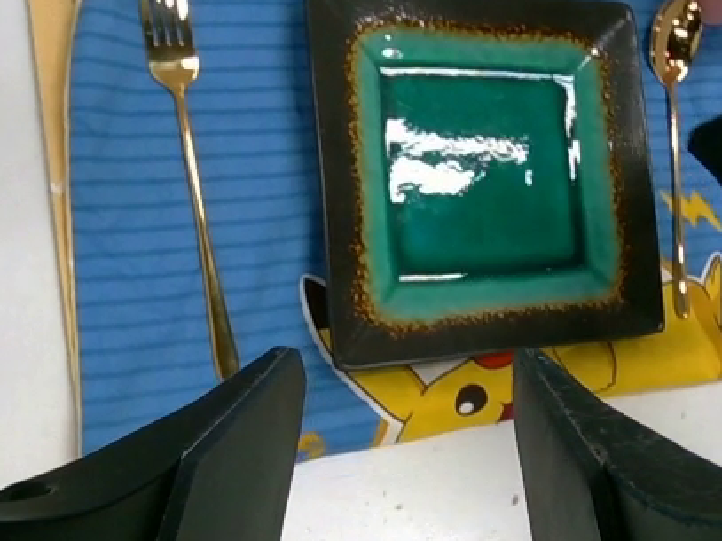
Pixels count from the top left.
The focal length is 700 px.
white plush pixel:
no white plush visible
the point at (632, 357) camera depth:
40 cm
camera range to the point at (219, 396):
11 cm
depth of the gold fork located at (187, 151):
36 cm
